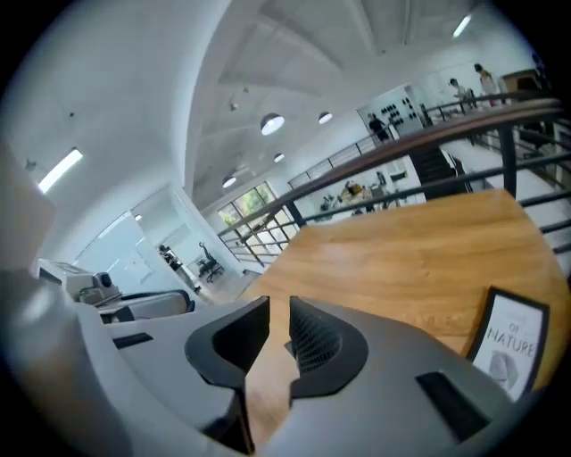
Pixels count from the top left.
foreground pick, point <343, 160> vs point <367, 293> = point <367, 293>
point <397, 279> camera depth = 25.9 centimeters
depth of point <377, 137> = 444.1 centimeters
point <324, 257> ↔ point <281, 295> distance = 21.8 centimeters
